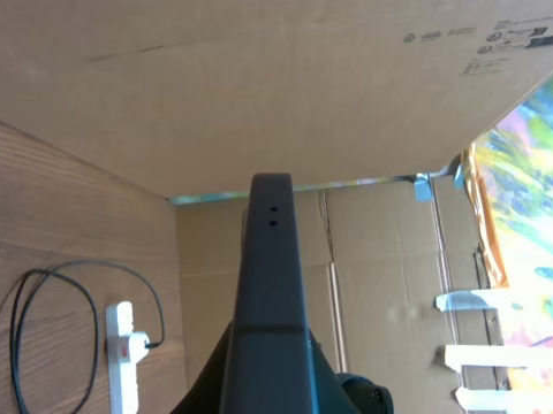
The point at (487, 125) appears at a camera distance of 28.0 inches.
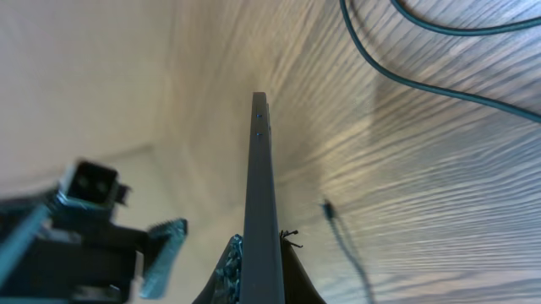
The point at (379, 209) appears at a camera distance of 11.3 inches.
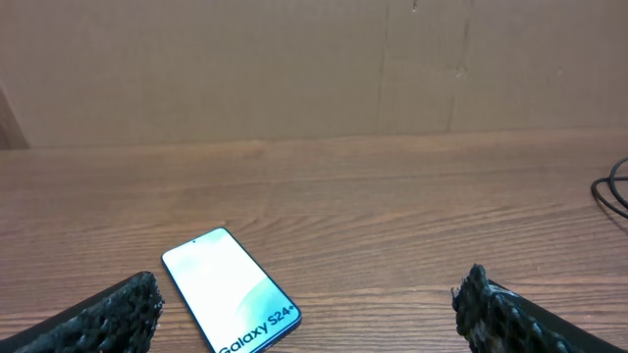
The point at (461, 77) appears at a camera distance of 23.2 inches.
